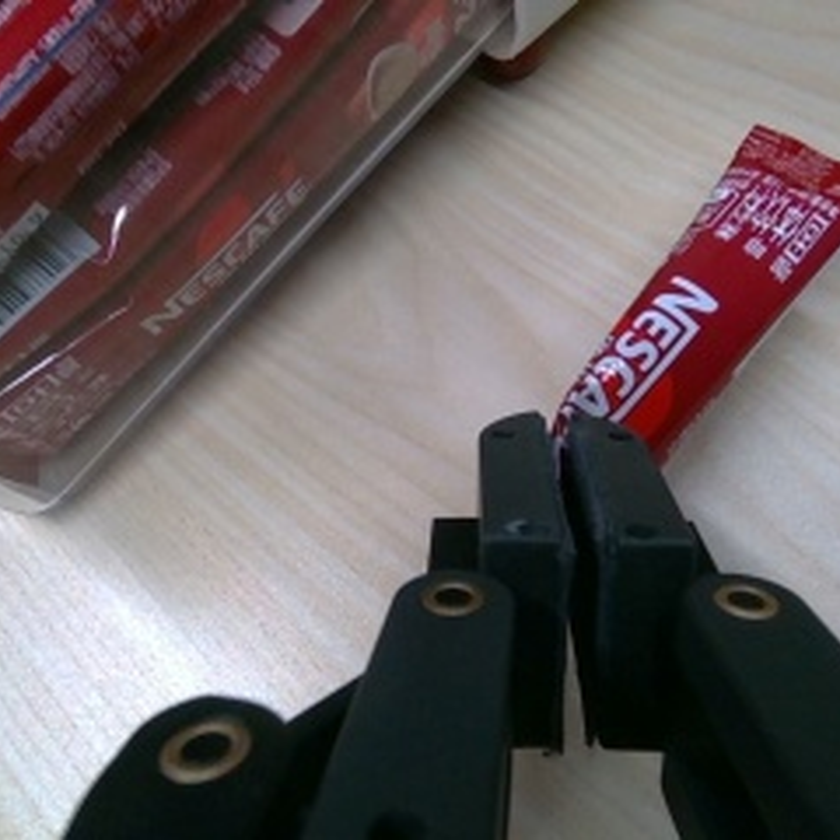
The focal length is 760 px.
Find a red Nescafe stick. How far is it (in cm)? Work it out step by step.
Position in the image: (715, 316)
Opposite edges: (669, 257), (769, 327)
Size in pixels = √((769 - 669)² + (327 - 257)²) = 122 px
Actual size ≈ 1.8 cm
Distance = focal length · actual size / size in pixels = 760 · 1.8 / 122 = 11.2 cm
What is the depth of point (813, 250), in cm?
11.2
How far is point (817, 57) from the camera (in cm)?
17.6
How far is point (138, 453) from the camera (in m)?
0.15
